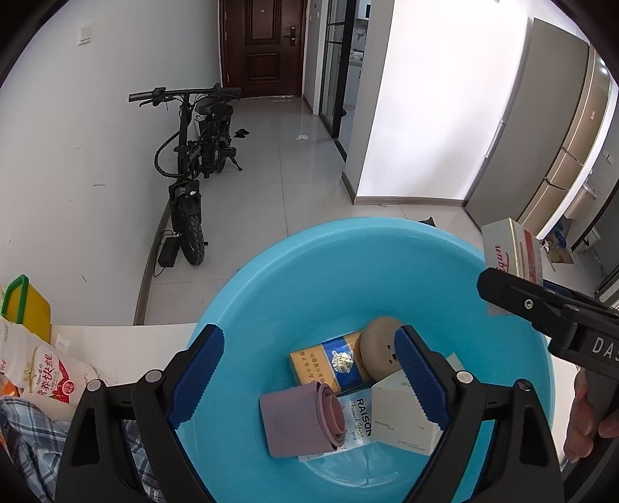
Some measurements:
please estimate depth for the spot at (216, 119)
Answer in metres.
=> around 1.208m
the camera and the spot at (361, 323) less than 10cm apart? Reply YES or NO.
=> NO
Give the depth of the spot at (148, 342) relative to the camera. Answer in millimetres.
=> around 230mm
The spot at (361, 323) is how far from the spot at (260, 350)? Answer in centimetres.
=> around 11.4cm
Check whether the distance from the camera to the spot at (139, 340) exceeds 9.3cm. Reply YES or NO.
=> YES
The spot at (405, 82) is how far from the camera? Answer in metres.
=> around 0.861m
